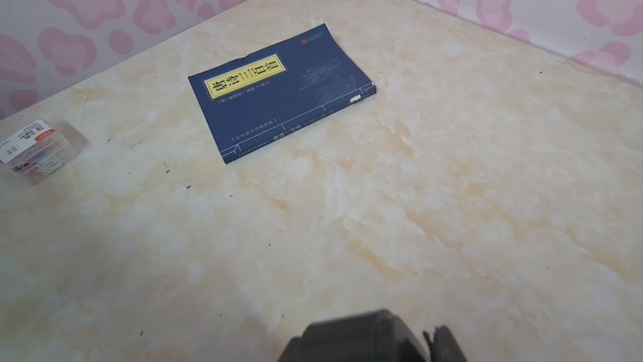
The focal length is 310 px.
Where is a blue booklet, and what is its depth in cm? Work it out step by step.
Location: (270, 92)
Edges: (207, 120), (346, 55)
Size in pixels = sqrt((346 - 207)**2 + (120 - 55)**2) = 153 px
True size ~ 18.2 cm
Distance from the camera = focal length * true size / size in pixels = 310 * 18.2 / 153 = 36.9 cm
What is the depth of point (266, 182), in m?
0.304
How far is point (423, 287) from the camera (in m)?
0.239
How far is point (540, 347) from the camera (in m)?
0.213
